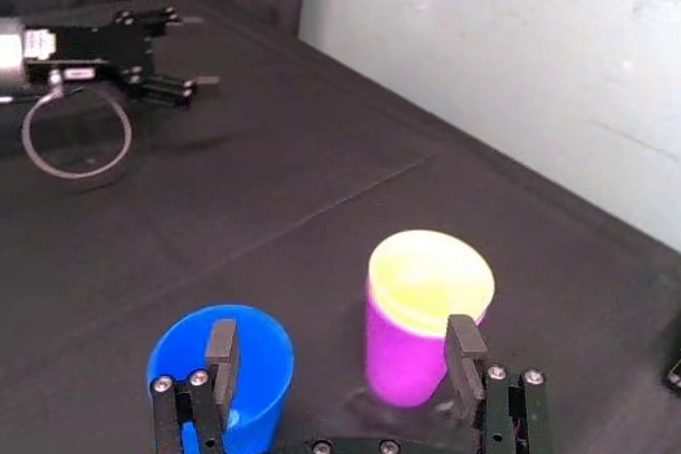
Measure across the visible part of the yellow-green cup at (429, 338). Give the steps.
Actual size ≈ 10.2 cm
Opposite edges: (428, 400), (431, 232)
Apparent size = √((431 - 428)² + (400 - 232)²) = 168 px
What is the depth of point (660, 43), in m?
0.618
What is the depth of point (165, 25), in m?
0.466
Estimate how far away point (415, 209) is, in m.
0.458
